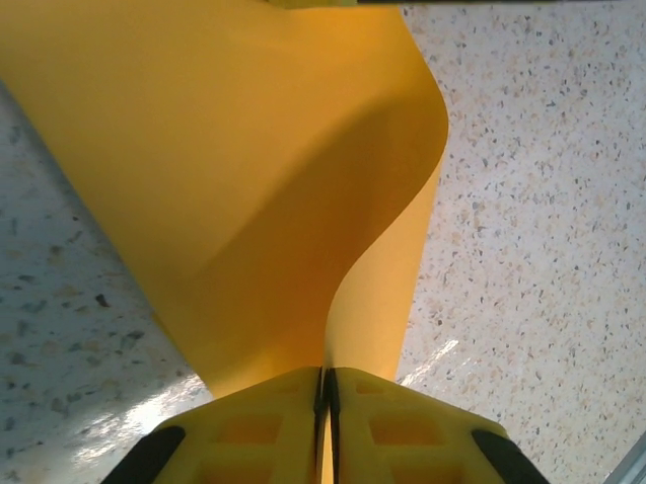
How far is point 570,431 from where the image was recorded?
202 millimetres

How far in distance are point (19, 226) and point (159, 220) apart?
0.090 ft

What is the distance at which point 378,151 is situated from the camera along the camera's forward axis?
12.0cm

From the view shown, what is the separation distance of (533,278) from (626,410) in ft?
0.44

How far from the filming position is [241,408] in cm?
6.9

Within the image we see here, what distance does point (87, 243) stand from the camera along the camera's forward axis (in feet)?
0.29

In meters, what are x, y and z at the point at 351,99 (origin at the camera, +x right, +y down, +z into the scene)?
(0.008, -0.041, 0.113)

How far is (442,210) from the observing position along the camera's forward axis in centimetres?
13.7

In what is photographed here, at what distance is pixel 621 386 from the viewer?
0.22m

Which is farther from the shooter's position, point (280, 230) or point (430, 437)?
point (280, 230)

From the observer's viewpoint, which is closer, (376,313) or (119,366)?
(119,366)

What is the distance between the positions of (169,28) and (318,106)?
4.1cm

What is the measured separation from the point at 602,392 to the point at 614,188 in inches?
4.36

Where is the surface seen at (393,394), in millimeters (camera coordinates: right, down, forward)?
(13, 29, 74)

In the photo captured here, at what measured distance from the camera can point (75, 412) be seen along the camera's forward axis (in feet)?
0.30

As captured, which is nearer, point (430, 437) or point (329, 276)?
point (430, 437)

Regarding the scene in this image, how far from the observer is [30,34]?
3.03 inches
